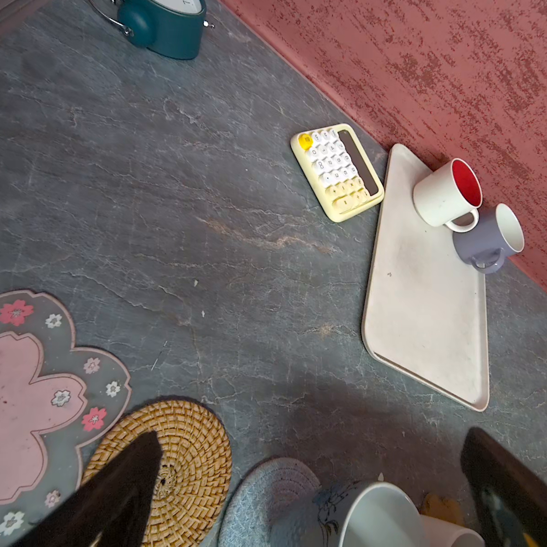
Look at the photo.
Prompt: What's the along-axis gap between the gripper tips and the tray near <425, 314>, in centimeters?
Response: around 33.9 centimeters

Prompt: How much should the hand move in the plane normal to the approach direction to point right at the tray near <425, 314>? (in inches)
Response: right by 7.2 inches, down by 7.2 inches

